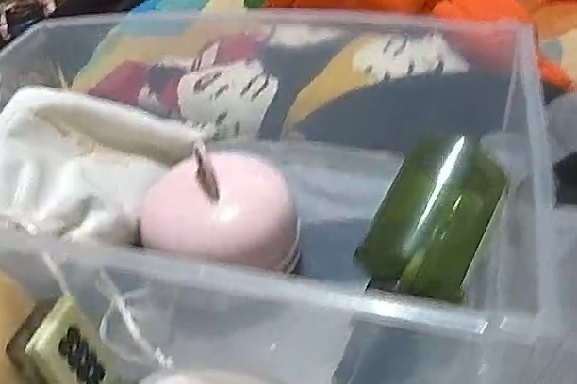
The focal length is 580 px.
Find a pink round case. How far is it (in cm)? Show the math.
Pixel: (218, 209)
Edges: (147, 192), (297, 218)
Size in the image = √((297 - 147)² + (218 - 192)²) = 152 px
Real size ≈ 5.9 cm
Distance = focal length × real size / size in the image = 580 × 5.9 / 152 = 22.5 cm
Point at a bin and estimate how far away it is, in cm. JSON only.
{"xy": [391, 308], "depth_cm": 13.0}
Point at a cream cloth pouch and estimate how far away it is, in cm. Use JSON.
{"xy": [72, 170], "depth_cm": 23.4}
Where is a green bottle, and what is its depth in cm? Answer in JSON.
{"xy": [429, 216], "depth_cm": 19.5}
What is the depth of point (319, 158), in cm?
29.0
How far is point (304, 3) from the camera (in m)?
0.45
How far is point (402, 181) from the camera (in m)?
0.21
